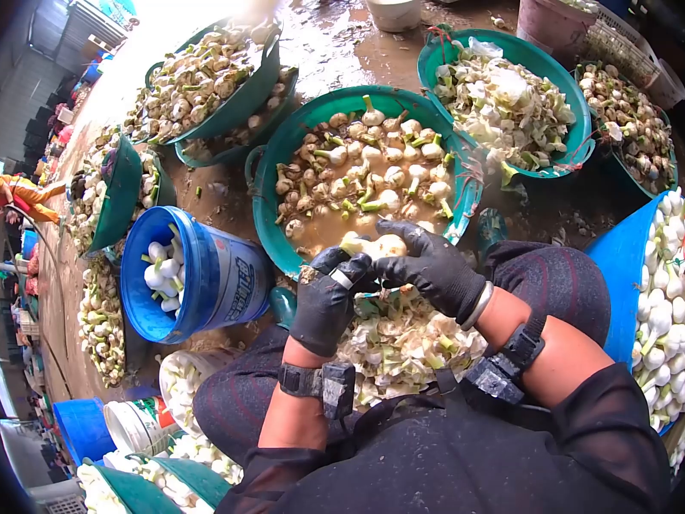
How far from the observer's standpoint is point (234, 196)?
91.0 cm

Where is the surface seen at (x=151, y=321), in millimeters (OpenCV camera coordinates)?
(-504, 170, 546)

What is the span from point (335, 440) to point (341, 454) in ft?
0.176

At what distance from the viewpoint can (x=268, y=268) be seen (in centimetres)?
80.3

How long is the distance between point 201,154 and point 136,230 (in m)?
0.380

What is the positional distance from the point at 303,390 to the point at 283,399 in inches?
1.11

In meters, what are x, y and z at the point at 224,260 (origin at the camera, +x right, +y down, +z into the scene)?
(-0.276, 0.008, 0.576)

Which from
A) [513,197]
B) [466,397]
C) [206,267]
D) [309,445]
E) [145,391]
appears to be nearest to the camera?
[309,445]

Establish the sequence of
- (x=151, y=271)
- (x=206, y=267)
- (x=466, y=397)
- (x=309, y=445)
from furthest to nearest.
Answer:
1. (x=151, y=271)
2. (x=206, y=267)
3. (x=466, y=397)
4. (x=309, y=445)

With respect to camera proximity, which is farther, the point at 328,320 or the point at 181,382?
the point at 181,382

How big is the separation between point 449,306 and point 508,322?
0.064 m

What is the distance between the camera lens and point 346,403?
264 millimetres

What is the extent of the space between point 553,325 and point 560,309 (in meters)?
0.039

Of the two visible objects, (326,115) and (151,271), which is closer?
(151,271)

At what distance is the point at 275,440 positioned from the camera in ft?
0.831

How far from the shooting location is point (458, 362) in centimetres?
51.7

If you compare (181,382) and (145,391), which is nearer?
(181,382)

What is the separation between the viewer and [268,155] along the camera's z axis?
0.678 m

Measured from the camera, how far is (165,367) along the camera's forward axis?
603 millimetres

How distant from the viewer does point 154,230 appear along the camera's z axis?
58.2cm

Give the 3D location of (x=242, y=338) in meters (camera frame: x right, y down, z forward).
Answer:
(-0.341, 0.278, 0.822)

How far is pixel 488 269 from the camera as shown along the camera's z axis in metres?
0.512

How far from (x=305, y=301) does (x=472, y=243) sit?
1.827 ft
